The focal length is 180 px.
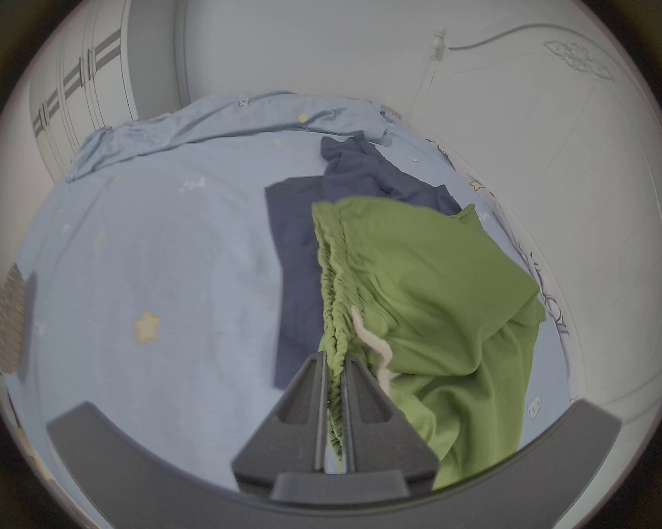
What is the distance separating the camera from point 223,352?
0.135 metres

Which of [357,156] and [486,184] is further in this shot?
[486,184]

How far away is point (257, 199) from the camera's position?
0.800ft

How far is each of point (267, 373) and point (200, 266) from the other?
0.446ft

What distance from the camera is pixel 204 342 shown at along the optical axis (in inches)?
5.35

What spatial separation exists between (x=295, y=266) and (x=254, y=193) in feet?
0.492

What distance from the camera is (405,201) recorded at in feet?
0.908

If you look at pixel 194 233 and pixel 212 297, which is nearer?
pixel 212 297

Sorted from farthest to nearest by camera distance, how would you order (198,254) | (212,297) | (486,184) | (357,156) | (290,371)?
(486,184), (357,156), (198,254), (212,297), (290,371)

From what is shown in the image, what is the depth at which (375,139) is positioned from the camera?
43.4 centimetres

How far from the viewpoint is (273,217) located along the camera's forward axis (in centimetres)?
22.4

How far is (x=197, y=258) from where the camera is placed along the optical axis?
178 millimetres

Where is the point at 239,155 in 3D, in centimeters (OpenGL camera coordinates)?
(-18.9, 22.6, -31.0)

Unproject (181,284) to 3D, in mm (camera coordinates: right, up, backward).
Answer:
(-162, -22, -159)

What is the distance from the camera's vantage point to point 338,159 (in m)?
0.292

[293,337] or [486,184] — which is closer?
[293,337]

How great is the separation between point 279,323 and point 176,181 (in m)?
0.329

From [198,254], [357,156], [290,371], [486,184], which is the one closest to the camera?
[290,371]

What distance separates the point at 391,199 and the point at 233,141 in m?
0.397

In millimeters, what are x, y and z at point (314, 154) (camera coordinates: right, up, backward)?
(-34, 239, -347)

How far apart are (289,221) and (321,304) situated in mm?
115

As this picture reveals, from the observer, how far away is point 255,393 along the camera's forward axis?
122 mm

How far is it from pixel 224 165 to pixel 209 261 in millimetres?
223
